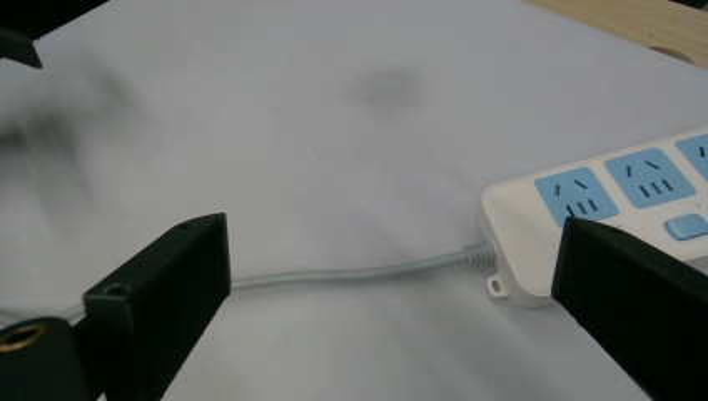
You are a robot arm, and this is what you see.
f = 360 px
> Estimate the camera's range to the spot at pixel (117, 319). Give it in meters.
0.058 m
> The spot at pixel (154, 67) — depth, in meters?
0.391 m
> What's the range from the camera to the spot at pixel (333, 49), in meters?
0.350 m
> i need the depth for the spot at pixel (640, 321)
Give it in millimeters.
70 mm
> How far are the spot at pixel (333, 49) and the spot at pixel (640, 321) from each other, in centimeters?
33.6 cm
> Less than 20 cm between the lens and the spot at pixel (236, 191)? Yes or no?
No
